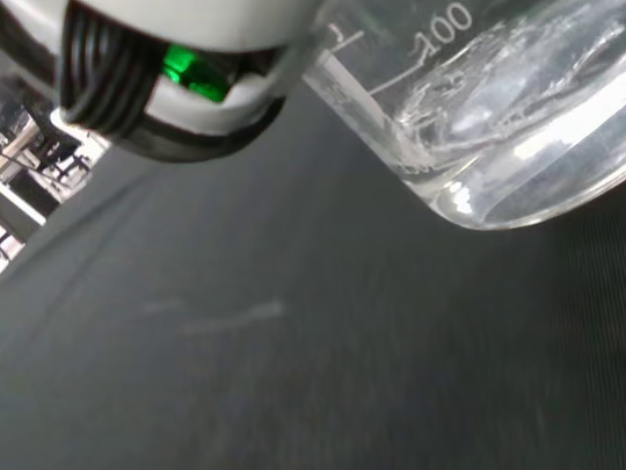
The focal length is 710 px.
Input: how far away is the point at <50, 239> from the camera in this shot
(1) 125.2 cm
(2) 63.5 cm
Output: 2
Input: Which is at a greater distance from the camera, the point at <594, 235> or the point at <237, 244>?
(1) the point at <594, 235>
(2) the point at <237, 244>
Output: 2
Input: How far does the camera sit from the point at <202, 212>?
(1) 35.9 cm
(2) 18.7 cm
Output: 1
